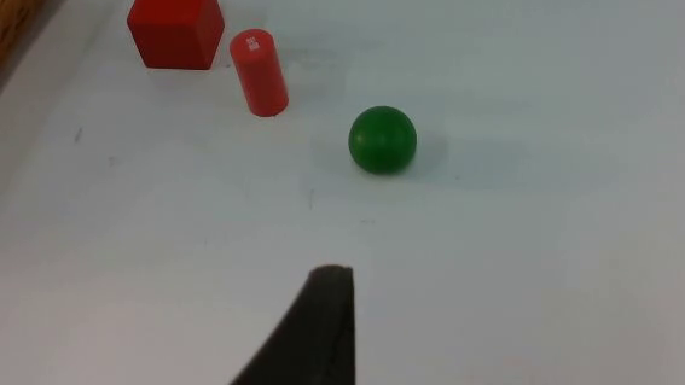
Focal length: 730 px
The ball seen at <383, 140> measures 4 cm across.
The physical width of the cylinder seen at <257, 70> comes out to 3 cm.
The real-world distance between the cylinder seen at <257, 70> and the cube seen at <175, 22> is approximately 8 cm.
